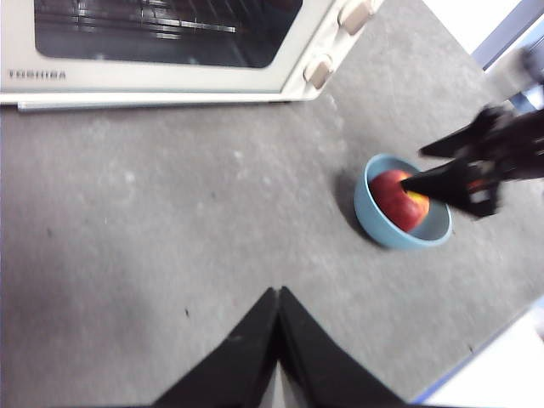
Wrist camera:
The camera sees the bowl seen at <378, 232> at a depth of 17.0 inches.
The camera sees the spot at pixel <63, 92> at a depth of 13.2 inches.
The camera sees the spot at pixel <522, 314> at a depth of 20.3 inches.
